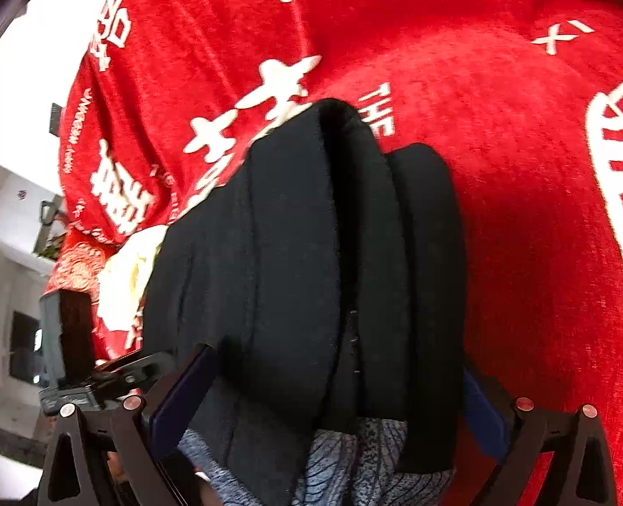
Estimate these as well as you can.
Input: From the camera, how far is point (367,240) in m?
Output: 0.093
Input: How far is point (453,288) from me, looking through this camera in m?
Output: 0.088
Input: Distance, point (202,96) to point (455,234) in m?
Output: 0.496
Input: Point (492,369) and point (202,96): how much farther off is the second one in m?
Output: 0.319
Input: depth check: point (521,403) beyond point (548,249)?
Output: no
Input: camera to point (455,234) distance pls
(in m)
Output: 0.094
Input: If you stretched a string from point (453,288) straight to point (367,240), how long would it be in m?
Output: 0.037
